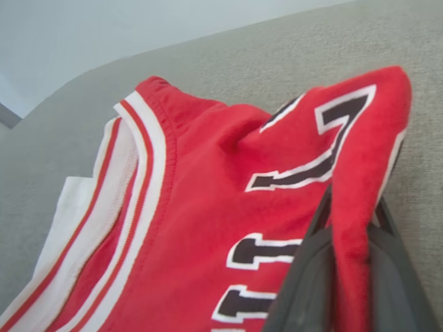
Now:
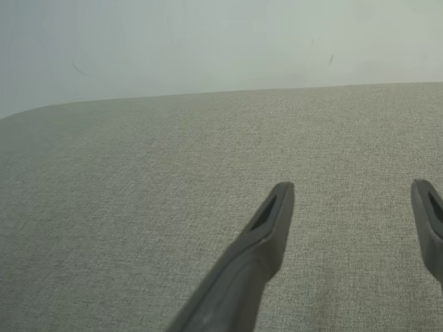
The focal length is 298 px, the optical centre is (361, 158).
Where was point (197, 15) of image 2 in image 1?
out of view
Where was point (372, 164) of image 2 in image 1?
out of view
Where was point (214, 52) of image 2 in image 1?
out of view
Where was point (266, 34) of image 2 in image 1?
out of view
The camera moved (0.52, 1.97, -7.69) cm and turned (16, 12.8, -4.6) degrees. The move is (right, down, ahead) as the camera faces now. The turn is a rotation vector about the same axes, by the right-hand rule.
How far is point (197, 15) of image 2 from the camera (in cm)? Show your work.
In image 1: out of view, so can't triangulate
Depth by eye ≈ 45.3 cm
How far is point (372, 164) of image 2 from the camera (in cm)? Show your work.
In image 1: out of view, so can't triangulate
Depth by eye ≈ 22.8 cm
